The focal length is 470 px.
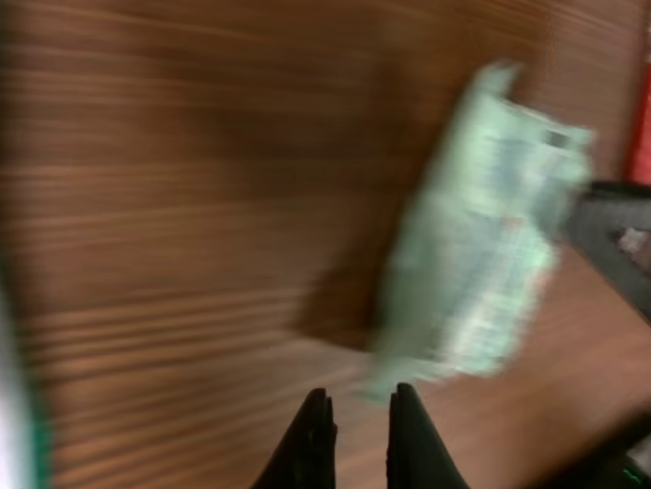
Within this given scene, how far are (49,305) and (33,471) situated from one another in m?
0.051

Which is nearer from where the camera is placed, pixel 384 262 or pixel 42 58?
pixel 42 58

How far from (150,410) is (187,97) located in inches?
3.88

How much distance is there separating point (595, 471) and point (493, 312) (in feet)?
1.141

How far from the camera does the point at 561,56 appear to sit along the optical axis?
7.50 inches

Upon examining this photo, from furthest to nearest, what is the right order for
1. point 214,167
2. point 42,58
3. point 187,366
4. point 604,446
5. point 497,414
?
point 604,446 → point 497,414 → point 187,366 → point 214,167 → point 42,58

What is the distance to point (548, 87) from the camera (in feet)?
0.636

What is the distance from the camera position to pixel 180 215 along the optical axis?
0.442 ft

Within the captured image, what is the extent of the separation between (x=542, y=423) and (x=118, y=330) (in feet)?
1.012

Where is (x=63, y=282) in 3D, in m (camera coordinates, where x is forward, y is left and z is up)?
(0.126, 0.067, -0.010)

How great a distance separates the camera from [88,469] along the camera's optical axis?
0.494ft

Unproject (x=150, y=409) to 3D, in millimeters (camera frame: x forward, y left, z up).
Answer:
(154, 56, -53)

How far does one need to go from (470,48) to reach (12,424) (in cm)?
18.1

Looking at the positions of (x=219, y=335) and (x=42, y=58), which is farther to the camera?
(x=219, y=335)

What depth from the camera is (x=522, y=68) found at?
7.15 inches

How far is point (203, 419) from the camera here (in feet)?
0.545

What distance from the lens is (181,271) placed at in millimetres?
141

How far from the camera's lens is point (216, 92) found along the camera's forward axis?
0.127m

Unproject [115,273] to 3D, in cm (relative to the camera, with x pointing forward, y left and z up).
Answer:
(13.2, 5.7, -0.8)

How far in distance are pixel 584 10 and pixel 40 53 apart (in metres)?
0.198

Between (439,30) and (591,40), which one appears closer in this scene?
(439,30)

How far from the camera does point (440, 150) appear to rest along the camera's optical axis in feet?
0.576

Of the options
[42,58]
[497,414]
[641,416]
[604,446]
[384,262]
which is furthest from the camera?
[641,416]
